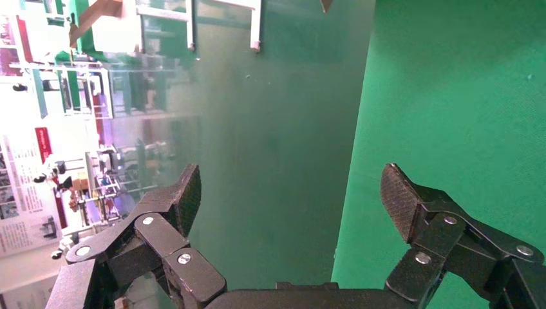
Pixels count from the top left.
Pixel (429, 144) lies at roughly 0.28 m from the camera.
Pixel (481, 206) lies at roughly 0.26 m from the camera.
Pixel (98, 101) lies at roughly 2.81 m from the camera.
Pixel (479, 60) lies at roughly 0.24 m from the camera.
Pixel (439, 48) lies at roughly 0.26 m from the camera.
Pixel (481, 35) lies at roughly 0.23 m from the camera.
